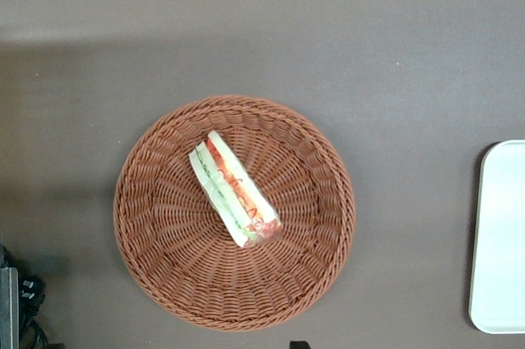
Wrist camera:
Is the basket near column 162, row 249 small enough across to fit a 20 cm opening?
no
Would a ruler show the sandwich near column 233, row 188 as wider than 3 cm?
yes
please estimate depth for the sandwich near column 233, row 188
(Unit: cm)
41.9 cm
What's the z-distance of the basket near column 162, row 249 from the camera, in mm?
525 mm
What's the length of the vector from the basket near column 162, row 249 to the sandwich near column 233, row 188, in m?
0.164 m
